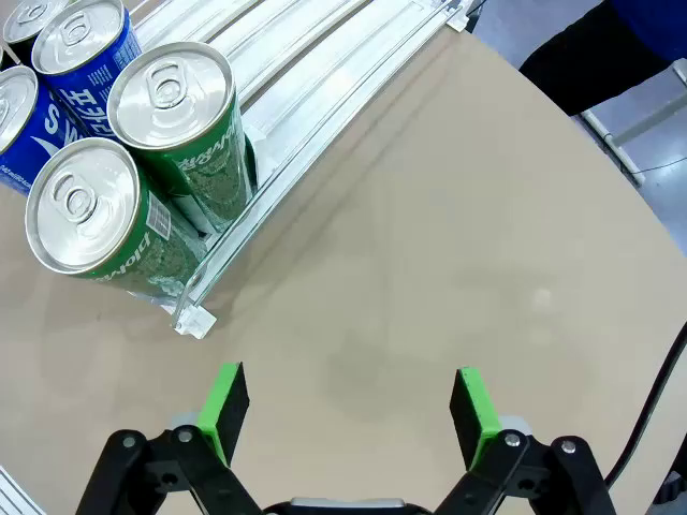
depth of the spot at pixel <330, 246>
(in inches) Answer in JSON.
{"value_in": 10.7}

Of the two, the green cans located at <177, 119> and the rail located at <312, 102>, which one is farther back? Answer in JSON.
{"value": "rail"}

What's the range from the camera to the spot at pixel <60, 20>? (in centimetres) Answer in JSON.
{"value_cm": 12.2}

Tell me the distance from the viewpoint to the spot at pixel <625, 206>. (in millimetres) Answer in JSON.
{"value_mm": 325}

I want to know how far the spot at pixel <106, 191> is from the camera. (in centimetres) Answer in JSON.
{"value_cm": 11.8}

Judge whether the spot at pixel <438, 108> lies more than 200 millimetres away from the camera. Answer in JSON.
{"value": true}

